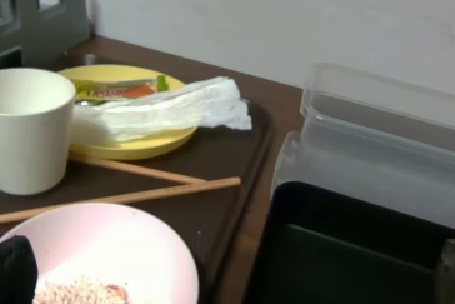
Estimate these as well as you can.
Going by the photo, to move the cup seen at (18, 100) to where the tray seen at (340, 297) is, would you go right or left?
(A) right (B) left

(A) right

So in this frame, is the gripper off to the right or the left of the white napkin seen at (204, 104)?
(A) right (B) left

(A) right

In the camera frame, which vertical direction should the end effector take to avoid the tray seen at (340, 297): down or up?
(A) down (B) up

(B) up

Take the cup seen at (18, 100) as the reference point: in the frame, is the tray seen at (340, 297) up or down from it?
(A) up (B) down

(B) down

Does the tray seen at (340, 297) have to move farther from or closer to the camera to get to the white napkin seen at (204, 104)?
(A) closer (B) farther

(B) farther

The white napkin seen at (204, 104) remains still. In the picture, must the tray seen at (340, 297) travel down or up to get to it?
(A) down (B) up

(B) up

